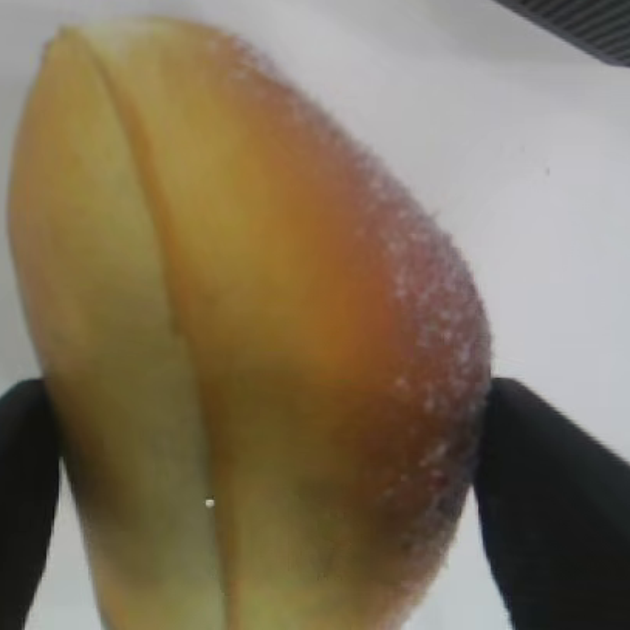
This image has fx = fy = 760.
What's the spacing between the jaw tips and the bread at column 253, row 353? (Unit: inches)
1.6
